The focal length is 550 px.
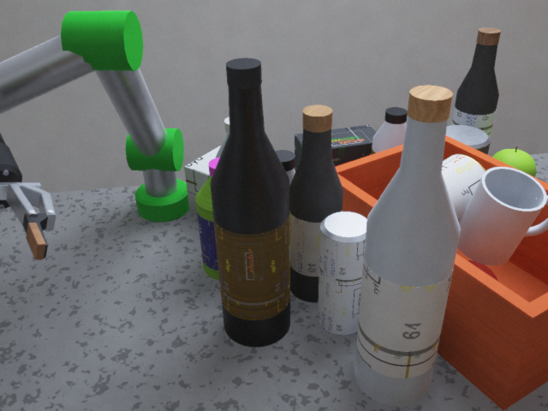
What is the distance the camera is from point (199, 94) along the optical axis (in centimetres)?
115.9

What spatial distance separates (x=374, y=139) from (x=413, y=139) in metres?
0.385

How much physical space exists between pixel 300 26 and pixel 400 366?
2.617ft

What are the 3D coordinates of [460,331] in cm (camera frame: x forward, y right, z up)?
(54.0, 18.3, -12.4)

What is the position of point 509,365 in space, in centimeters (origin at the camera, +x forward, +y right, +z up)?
(49.5, 21.2, -14.3)

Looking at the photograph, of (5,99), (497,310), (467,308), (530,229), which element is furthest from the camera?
(530,229)

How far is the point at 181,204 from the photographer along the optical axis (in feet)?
2.616

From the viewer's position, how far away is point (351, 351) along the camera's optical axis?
586 millimetres

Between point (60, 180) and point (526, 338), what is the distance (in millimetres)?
1042

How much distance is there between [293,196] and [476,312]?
8.43 inches

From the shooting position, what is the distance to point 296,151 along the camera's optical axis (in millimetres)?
857

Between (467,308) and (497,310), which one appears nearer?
(497,310)

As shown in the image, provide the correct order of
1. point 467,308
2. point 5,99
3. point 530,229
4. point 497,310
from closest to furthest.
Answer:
1. point 497,310
2. point 467,308
3. point 5,99
4. point 530,229

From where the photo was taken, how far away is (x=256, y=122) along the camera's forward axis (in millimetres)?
479

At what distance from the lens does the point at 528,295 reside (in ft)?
2.128

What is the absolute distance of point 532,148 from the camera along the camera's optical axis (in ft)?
4.373

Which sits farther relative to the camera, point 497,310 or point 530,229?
point 530,229

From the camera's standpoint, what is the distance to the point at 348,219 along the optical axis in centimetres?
55.8

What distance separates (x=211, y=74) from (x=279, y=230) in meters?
0.696

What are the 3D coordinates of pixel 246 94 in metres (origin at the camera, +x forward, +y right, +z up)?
(0.463, -0.024, 0.094)

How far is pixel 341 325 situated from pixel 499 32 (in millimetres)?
481

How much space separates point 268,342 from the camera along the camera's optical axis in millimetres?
593
